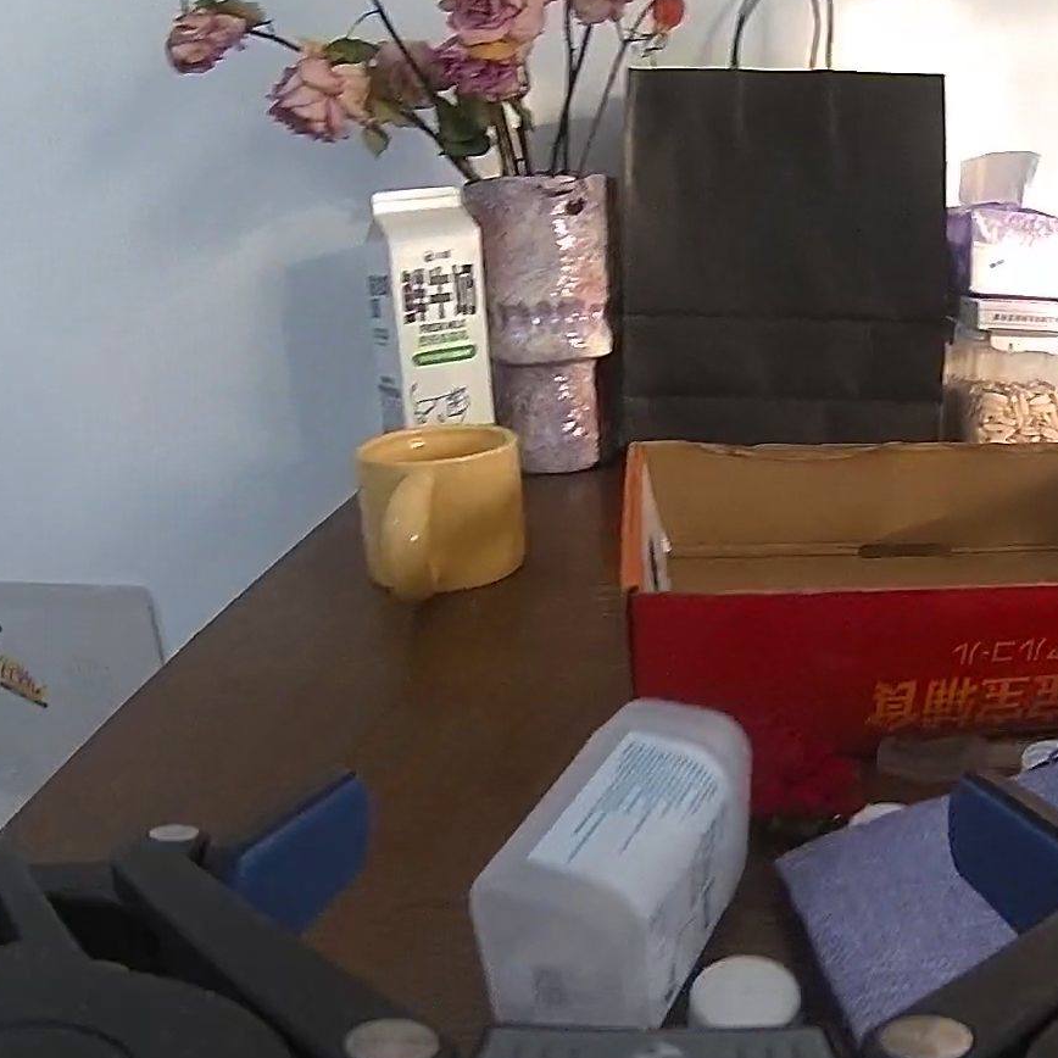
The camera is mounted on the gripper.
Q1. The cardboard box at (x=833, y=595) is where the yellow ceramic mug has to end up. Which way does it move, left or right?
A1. right

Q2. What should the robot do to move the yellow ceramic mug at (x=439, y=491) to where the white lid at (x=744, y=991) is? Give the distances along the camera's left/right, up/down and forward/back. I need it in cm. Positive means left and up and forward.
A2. -13.9, -14.6, -25.8

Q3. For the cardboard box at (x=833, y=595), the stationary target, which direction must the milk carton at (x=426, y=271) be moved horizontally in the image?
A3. right

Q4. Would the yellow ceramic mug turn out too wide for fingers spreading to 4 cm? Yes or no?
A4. Yes.

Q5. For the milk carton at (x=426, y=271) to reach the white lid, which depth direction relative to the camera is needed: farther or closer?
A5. closer

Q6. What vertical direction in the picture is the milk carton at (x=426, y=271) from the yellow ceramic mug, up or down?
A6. up

